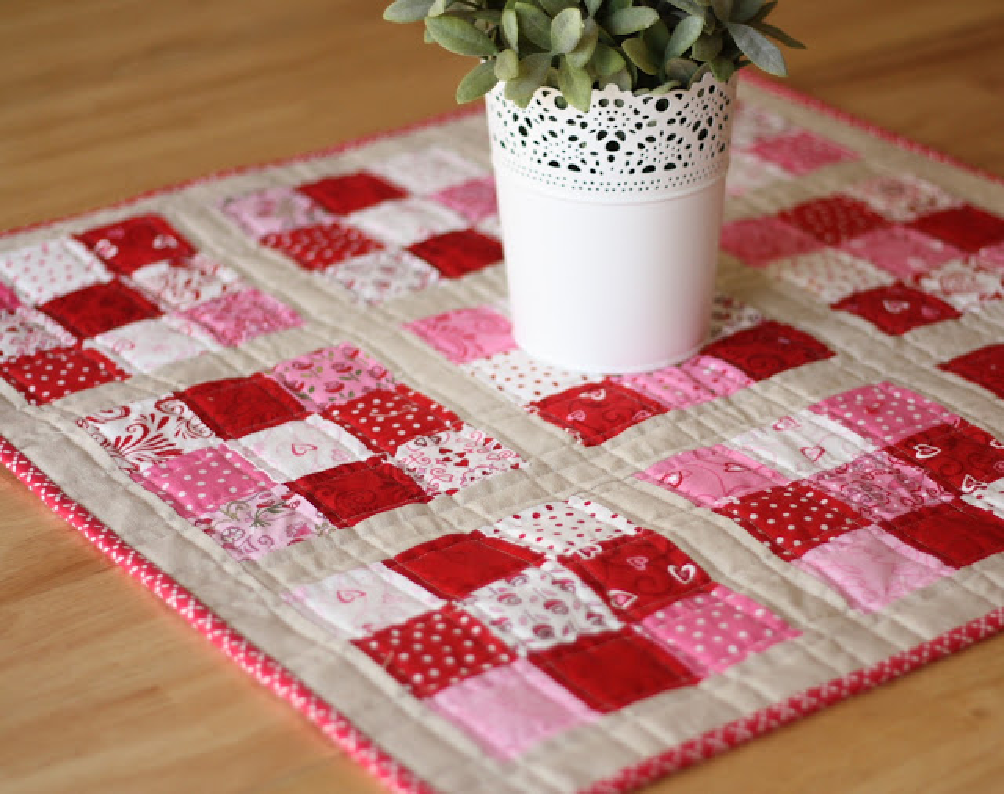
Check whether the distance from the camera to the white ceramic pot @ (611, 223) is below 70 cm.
no
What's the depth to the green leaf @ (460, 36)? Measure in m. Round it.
Roughly 1.00 m from the viewpoint.
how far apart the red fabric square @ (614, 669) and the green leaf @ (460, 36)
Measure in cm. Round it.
approx 30 cm
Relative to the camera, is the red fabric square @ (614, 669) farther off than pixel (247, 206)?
no
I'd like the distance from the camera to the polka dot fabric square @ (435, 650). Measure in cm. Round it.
Roughly 91 cm.
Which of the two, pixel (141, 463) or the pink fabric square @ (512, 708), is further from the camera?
Pixel (141, 463) is more distant.
